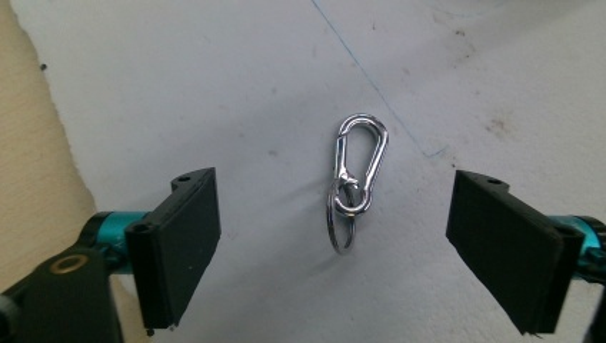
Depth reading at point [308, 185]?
14.0 cm
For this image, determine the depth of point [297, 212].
13.6 cm
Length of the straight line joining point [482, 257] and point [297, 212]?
7.4 cm
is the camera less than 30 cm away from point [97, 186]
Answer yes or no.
yes
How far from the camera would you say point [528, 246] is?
6.8 cm
